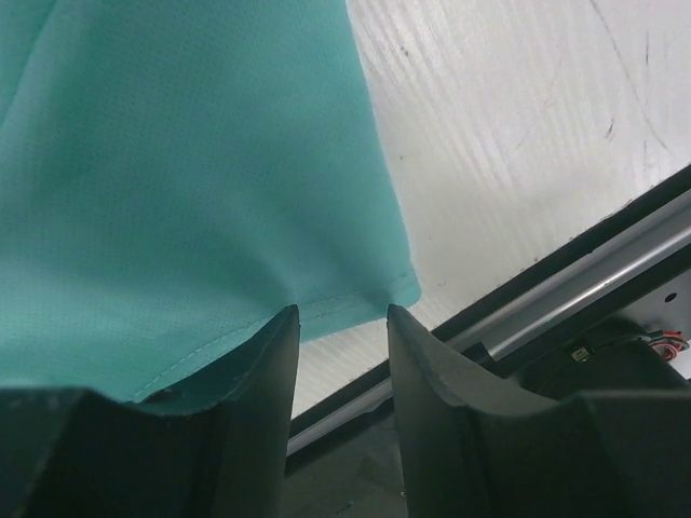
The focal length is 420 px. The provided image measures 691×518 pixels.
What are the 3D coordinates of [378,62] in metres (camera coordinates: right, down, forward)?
(0.008, -0.054, 0.112)

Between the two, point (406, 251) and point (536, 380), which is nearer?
point (406, 251)

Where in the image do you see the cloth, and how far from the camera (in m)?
(185, 183), 0.116 m

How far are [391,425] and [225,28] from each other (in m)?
0.199

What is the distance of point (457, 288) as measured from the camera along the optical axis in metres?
0.175

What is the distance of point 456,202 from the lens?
0.147 m

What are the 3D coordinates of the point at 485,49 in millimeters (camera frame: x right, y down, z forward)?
(39, -60, 116)

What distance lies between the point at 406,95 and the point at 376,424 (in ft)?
0.557

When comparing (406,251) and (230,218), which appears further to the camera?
(406,251)

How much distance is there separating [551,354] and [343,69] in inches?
6.71

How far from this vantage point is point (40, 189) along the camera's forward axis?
10.6 centimetres

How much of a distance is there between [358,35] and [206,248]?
75 millimetres

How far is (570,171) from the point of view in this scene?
0.497 ft

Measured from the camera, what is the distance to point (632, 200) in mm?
169

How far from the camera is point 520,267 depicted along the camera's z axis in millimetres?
177

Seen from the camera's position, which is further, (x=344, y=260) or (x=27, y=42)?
(x=344, y=260)

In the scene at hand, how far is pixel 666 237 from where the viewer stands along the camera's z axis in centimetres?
19.4

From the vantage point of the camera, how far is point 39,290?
0.123m
